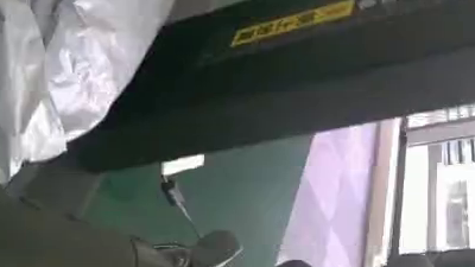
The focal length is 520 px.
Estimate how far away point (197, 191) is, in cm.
53.9
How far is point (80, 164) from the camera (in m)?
0.381
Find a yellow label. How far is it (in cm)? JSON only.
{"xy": [334, 11], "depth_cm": 35.0}
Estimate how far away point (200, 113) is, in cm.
33.0
